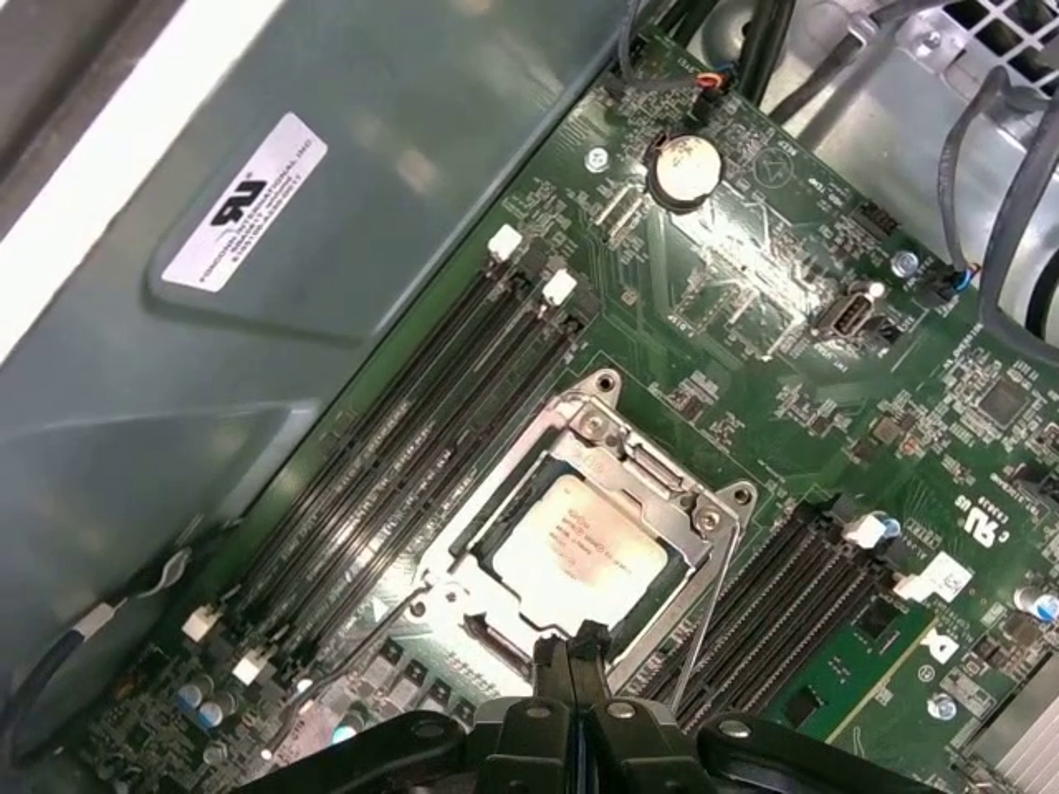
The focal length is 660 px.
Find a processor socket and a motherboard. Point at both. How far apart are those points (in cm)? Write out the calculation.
Processor socket: pixel (586, 528), depth: about 20.1 cm
Motherboard: pixel (685, 389), depth: about 20.7 cm
Gap across the image: about 5.3 cm
Depth gap = 20.7 - 20.1 = 0.6 cm
Distance = sqrt(gap across the image^2 + depth gap^2) = sqrt(5.3^2 + 0.6^2) = 5.3 cm
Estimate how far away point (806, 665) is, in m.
0.203
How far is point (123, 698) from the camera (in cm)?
21.7
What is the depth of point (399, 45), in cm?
10.2
